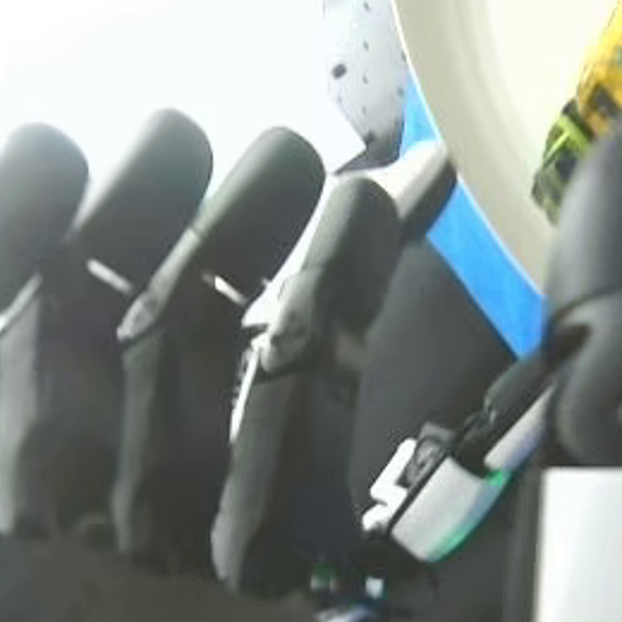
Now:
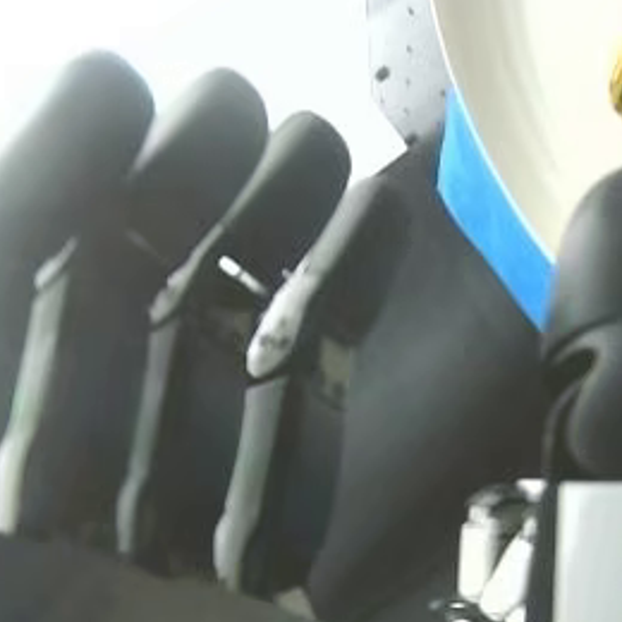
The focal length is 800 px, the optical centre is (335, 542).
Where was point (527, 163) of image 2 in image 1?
[491, 167]
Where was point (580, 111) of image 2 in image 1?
[545, 114]
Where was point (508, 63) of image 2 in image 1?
[472, 63]
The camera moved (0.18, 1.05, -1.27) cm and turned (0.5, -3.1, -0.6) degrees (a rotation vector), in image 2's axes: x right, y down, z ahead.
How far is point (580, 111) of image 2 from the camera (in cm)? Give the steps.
Match in image 1: (545, 114)
Lens distortion: too large to triangulate
Depth by eye ≈ 32.6 cm
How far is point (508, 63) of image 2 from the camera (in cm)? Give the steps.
Match in image 1: (472, 63)
Lens distortion: too large to triangulate
Depth by eye ≈ 32.8 cm
